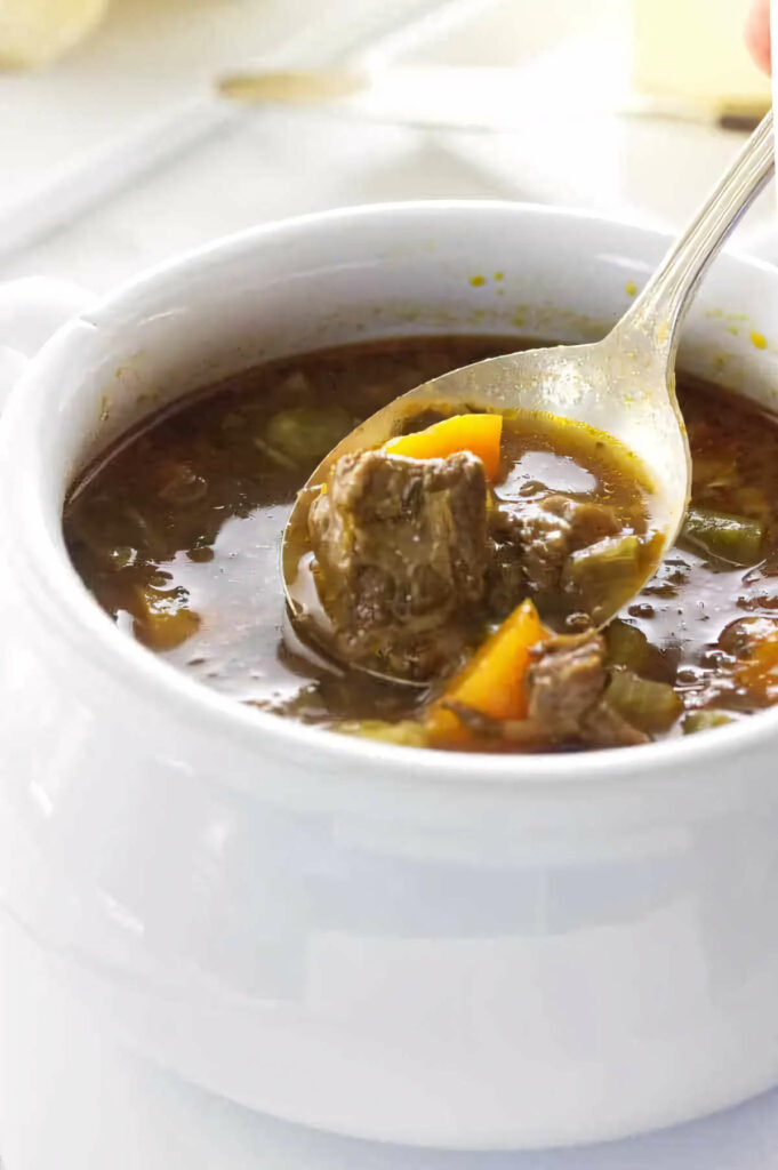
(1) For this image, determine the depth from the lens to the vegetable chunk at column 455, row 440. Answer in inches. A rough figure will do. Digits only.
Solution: 12
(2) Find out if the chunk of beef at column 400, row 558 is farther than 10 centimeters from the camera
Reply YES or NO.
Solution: YES
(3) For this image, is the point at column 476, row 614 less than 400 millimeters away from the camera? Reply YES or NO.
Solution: YES
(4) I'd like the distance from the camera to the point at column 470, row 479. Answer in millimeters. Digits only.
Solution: 289
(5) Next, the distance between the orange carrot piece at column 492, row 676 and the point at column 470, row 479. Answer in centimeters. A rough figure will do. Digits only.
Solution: 3
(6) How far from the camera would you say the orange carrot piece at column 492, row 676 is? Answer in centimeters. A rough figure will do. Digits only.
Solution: 28
